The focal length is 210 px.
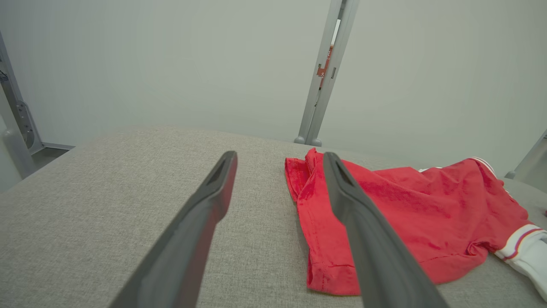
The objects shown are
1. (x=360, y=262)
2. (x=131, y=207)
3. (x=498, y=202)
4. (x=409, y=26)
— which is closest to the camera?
(x=360, y=262)

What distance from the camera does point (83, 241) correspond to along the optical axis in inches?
7.60

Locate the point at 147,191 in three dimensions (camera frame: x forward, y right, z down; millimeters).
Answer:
(260, -159, 55)

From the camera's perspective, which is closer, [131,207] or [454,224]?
[131,207]

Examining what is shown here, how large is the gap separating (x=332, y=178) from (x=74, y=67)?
90.8 centimetres

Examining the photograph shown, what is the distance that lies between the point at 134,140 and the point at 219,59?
0.394 metres

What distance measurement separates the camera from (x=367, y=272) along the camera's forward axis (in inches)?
2.34

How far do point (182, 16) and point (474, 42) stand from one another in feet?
2.955

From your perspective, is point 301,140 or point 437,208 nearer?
point 437,208

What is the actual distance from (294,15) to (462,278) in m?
0.659

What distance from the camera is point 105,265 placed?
0.585 ft

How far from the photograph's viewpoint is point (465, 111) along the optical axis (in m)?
0.748

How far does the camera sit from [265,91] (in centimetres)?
69.7

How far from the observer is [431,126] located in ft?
2.545

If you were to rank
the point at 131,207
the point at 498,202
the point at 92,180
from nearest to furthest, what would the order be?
the point at 131,207 → the point at 92,180 → the point at 498,202

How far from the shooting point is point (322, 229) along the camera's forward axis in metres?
0.225

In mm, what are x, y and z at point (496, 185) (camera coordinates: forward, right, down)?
(350, 396, 67)

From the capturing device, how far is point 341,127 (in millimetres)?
771

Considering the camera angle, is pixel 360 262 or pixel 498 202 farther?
pixel 498 202

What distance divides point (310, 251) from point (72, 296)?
0.201m

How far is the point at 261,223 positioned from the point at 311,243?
65 millimetres

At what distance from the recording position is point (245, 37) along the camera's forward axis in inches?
24.19

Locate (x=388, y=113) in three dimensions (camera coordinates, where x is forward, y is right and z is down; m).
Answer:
(0.745, 0.415, -0.125)
